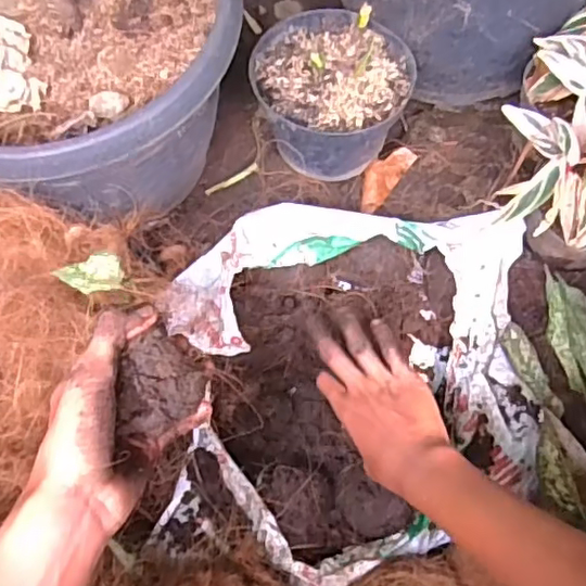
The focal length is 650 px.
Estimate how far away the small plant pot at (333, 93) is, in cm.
73.6
